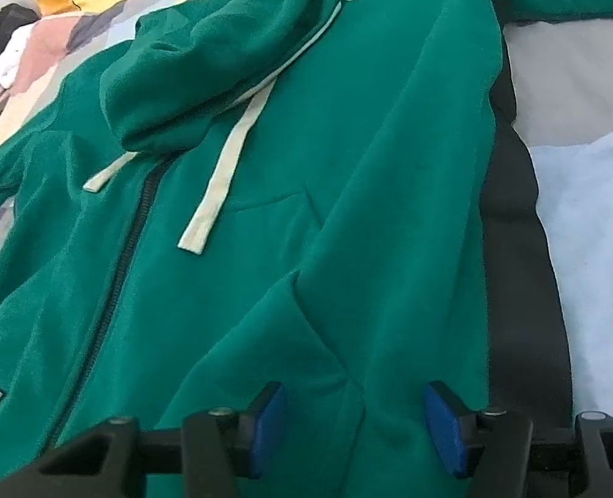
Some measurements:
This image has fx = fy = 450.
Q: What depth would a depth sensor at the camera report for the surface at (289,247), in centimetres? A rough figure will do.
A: 22 cm
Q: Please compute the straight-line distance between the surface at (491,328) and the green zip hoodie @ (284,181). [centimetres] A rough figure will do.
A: 14 cm
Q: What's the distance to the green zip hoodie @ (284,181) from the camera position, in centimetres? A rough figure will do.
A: 25 cm
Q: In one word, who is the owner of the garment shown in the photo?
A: Unknown
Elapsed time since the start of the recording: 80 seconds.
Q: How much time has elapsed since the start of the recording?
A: The elapsed time since the start of the recording is 80 seconds.
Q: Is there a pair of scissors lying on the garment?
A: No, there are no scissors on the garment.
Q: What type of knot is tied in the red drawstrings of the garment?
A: The drawstrings are cream, not red.
